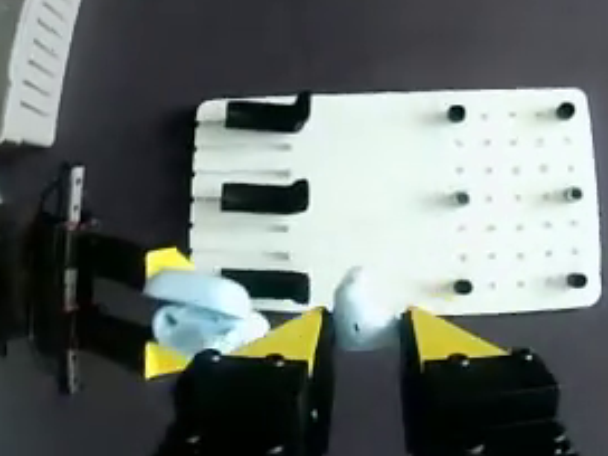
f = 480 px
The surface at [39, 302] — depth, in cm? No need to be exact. Its depth is about 24 centimetres.
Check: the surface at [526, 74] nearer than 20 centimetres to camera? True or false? false
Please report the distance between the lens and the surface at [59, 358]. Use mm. It's 241 millimetres away.
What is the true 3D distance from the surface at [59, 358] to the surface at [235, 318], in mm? Around 128 millimetres.
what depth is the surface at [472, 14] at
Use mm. 320 millimetres or so.
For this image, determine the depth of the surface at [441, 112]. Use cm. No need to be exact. Close to 32 centimetres.
